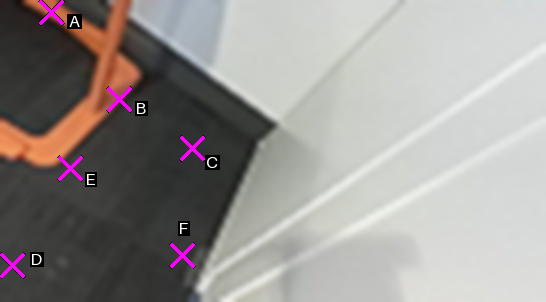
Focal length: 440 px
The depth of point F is 41.3in.
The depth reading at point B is 46.5in.
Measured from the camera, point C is 48.8in away.
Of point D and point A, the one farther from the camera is point A.
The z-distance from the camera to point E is 39.5in.
